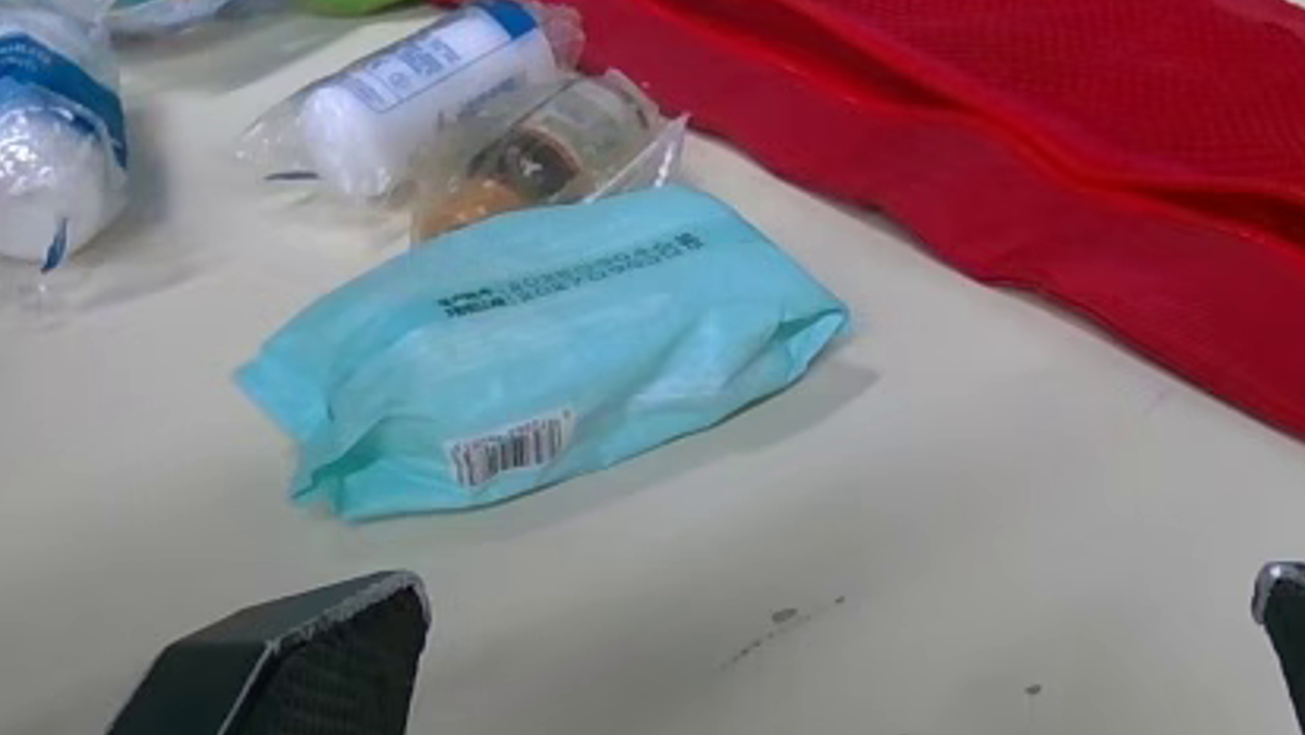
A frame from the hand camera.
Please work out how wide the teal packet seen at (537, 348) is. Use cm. 4.9 centimeters
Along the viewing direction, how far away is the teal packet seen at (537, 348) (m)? 0.202 meters
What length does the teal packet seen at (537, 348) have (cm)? 9.2 centimeters
